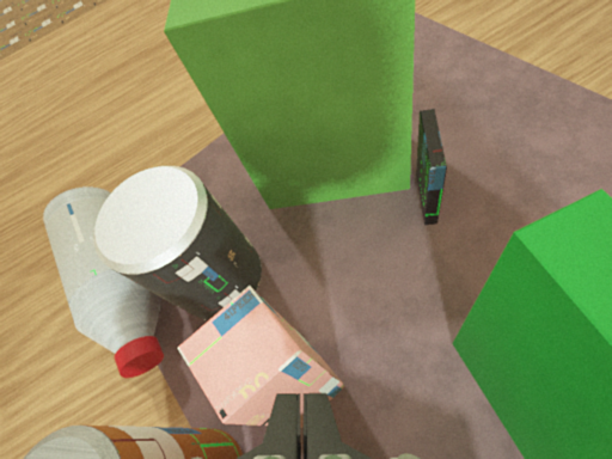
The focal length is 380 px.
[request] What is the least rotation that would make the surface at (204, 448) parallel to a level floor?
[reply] About 90°
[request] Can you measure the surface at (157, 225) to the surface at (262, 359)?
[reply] About 11 centimetres
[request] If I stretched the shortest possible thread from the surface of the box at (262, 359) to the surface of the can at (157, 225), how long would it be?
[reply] About 6 centimetres
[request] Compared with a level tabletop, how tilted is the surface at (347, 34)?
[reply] About 90°
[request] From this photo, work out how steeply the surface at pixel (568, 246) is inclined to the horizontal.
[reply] About 0°
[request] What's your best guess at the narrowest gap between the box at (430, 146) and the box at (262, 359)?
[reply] About 13 centimetres
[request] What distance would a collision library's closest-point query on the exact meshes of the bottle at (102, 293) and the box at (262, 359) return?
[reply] About 7 centimetres
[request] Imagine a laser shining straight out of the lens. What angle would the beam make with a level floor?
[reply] About 59°
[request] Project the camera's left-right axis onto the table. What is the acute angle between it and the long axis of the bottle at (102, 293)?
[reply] About 56°
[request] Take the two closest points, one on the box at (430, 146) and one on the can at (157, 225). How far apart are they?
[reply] About 13 centimetres
